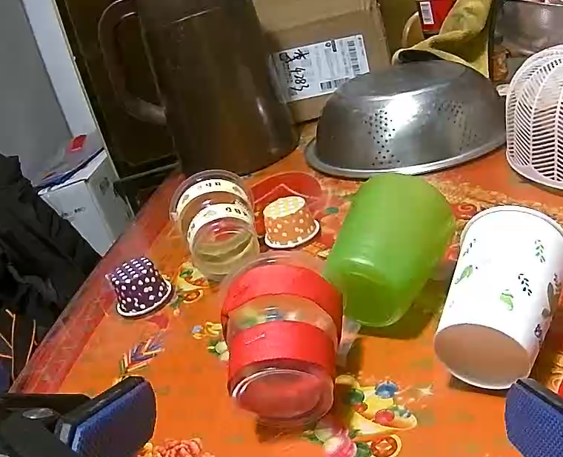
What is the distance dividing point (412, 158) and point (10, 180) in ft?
2.945

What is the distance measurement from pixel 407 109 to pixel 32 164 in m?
1.304

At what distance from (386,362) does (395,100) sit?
31.6cm

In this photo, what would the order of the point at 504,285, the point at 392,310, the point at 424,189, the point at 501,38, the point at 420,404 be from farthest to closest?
the point at 501,38 > the point at 424,189 > the point at 392,310 > the point at 420,404 > the point at 504,285

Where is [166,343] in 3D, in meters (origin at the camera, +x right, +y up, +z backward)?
(-0.084, -0.082, -0.387)

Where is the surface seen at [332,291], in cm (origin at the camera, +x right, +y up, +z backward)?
(2.7, -3.4, -29.3)

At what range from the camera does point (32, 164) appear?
1516 millimetres

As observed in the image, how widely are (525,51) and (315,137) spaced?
31.1 cm

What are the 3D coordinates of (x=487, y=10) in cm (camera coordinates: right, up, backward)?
(25.8, 28.4, -63.6)

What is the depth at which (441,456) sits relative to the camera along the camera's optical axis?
23.5 cm

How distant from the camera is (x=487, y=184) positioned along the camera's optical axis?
0.460 meters

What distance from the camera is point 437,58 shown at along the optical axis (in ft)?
2.086

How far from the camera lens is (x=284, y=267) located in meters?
0.292

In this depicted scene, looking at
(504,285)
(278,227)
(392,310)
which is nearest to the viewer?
(504,285)

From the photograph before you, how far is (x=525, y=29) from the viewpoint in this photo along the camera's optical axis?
0.645 m

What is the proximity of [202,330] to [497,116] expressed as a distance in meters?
0.368

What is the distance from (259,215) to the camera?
534mm

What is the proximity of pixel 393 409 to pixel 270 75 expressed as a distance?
1.535 ft

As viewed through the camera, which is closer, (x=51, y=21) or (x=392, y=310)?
(x=392, y=310)

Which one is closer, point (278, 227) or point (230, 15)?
point (278, 227)

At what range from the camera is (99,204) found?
1286 millimetres

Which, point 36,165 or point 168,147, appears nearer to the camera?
point 168,147

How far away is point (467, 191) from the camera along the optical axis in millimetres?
461
